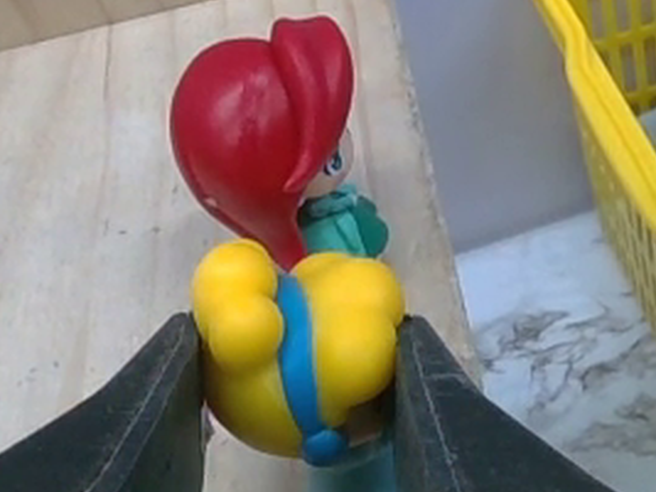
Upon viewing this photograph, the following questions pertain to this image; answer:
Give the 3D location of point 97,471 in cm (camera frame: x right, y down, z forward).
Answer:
(-2.1, 2.0, 8.8)

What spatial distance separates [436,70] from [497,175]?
114mm

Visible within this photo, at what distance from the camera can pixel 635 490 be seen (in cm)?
58.5

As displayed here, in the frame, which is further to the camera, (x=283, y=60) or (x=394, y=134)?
(x=394, y=134)

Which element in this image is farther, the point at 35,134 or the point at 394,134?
the point at 35,134

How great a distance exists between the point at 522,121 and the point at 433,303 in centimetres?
47.6

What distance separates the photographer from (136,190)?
0.732ft

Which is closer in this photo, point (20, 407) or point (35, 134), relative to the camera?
point (20, 407)

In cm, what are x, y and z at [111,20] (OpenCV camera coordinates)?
(-5.9, -6.1, 26.2)

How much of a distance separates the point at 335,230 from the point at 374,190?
0.91 inches

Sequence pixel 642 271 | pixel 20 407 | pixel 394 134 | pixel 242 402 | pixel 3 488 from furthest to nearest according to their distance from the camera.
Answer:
pixel 642 271 → pixel 394 134 → pixel 20 407 → pixel 242 402 → pixel 3 488

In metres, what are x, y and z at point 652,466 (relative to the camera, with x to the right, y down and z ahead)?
(0.200, 0.135, 0.591)

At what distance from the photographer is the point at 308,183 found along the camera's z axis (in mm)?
162

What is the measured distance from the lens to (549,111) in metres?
0.64

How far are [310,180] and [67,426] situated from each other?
0.07 m

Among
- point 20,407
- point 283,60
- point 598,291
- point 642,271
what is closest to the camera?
point 283,60

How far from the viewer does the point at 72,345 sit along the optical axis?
200mm

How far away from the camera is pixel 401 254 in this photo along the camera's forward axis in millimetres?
196

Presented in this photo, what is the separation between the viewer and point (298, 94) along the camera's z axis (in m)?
0.16

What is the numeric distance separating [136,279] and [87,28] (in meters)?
0.09

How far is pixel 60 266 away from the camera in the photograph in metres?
0.21

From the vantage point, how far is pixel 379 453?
0.09m
